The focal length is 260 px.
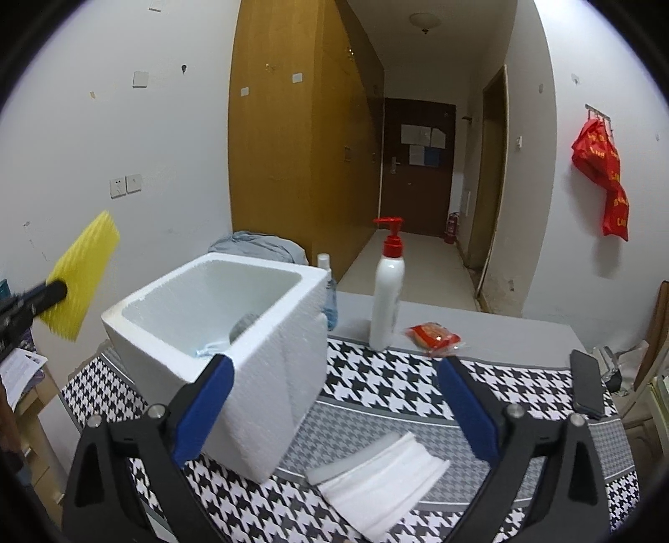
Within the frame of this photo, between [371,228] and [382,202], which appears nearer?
[371,228]

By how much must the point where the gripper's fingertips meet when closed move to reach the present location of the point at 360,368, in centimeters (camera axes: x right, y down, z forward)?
(3.6, 8.4, 22.6)

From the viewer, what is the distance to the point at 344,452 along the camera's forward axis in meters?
0.235

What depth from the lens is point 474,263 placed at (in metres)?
2.550

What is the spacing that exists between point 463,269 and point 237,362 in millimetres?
2866

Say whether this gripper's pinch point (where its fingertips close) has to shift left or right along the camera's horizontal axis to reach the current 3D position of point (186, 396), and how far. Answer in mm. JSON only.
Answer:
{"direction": "left", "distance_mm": 55}

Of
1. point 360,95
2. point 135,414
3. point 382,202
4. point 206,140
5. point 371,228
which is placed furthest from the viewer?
point 382,202

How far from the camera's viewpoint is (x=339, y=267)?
2159 millimetres

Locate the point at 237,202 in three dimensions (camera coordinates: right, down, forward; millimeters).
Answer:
(-638, -536, 1536)

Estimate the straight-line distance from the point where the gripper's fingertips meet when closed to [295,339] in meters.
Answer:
0.087

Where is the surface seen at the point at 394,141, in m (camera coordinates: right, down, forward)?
(0.864, -2.072, 3.227)

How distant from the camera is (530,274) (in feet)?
3.533

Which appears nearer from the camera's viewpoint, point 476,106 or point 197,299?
point 197,299

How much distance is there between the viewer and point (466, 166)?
2.898 meters

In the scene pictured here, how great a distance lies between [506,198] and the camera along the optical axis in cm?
150.3

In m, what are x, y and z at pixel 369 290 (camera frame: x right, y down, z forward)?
(0.290, 0.054, 2.138)

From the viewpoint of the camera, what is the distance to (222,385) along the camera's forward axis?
0.096m

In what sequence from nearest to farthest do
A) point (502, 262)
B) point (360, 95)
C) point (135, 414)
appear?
point (135, 414), point (502, 262), point (360, 95)

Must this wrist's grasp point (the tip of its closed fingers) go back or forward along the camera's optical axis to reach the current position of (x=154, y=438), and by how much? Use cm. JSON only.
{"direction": "back", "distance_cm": 7.7}

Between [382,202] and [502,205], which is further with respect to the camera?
[382,202]

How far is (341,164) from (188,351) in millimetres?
1806

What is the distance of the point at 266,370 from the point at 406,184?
12.418 feet

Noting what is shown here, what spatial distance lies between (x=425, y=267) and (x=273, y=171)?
6.187 ft

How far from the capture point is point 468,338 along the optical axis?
15.92 inches

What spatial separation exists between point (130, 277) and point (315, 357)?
115.9 cm

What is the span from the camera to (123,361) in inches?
7.07

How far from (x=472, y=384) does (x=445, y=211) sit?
3.873m
